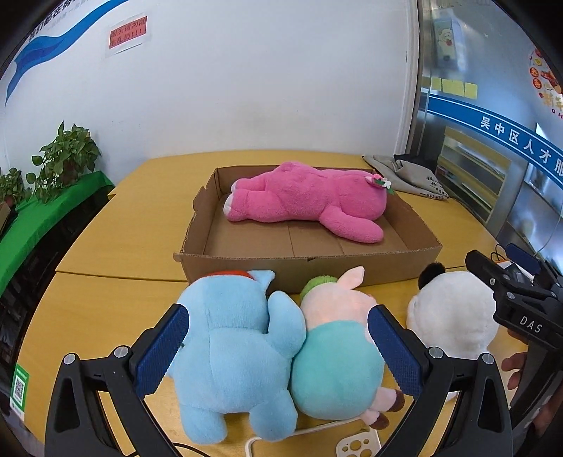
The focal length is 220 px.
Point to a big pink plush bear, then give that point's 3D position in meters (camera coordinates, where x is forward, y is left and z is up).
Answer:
(309, 202), at (0.429, -0.061, 0.082)

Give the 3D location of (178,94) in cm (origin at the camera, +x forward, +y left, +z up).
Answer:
(72.7, 45.4, 67.2)

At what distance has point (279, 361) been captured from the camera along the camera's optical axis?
184 millimetres

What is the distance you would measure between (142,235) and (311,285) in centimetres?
40.1

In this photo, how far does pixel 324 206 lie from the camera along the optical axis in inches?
17.23

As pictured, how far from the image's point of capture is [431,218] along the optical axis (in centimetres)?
55.3

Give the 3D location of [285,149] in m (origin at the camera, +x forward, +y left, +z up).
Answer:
(0.960, -0.028, 0.448)

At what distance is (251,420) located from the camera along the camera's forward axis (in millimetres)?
148

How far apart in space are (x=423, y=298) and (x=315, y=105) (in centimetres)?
91.3

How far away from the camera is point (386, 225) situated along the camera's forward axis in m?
0.50

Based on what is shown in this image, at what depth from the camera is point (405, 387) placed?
0.06m

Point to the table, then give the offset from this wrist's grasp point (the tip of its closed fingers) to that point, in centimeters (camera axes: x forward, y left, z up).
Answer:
(116, 243), offset (27.9, 38.9, 3.6)

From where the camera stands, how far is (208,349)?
17.4 centimetres

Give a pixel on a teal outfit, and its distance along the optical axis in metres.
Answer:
(337, 352), 0.177 metres

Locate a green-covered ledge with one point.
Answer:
(42, 218)

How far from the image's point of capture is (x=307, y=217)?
45.0 cm

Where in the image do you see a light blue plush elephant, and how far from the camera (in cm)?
(232,355), 17.1 cm

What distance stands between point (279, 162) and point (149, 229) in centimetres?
54.9

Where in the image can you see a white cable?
(299, 432)

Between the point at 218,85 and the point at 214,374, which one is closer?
the point at 214,374

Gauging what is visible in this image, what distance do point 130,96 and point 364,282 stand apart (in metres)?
1.21

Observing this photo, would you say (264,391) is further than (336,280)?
No

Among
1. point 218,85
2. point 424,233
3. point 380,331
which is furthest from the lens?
point 218,85
